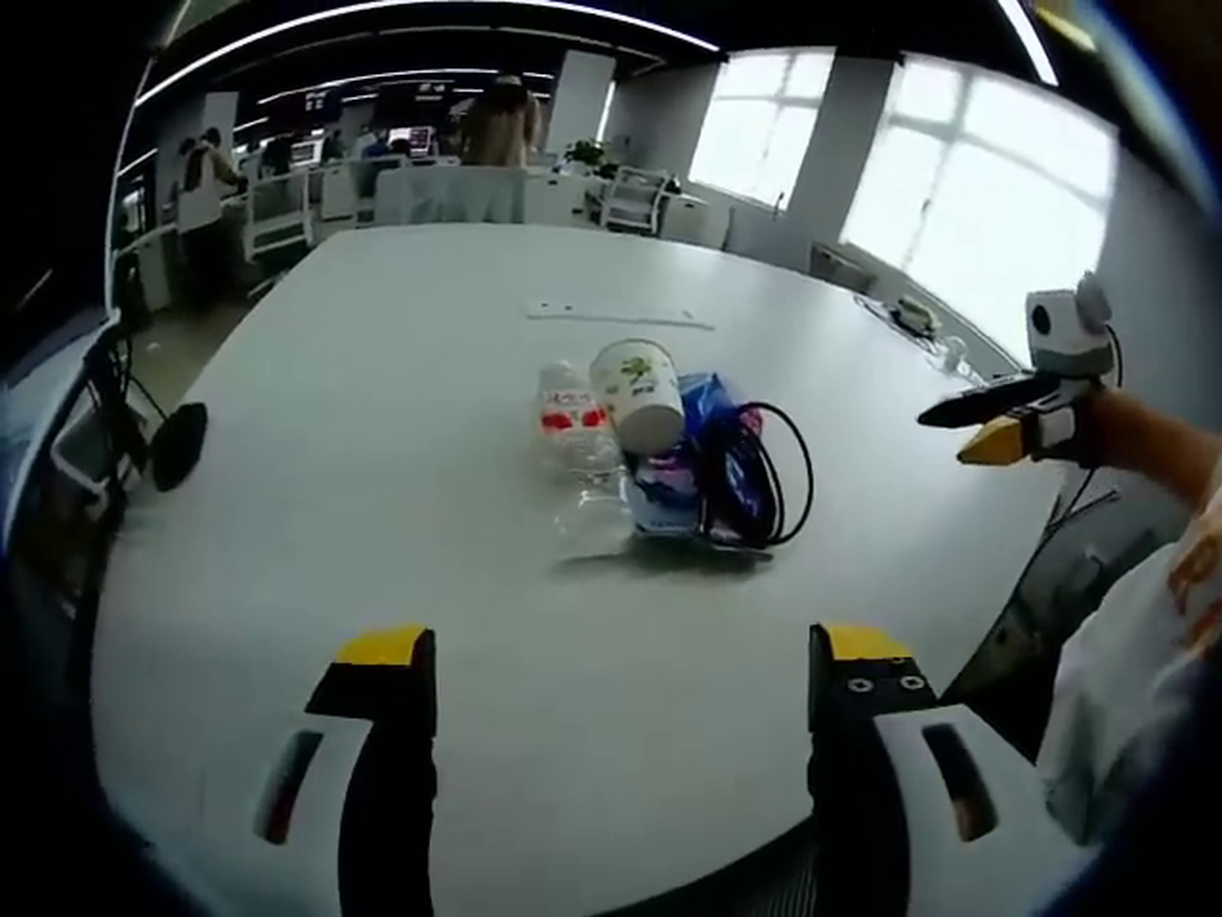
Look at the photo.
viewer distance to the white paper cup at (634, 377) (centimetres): 29.8
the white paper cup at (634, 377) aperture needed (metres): 0.056
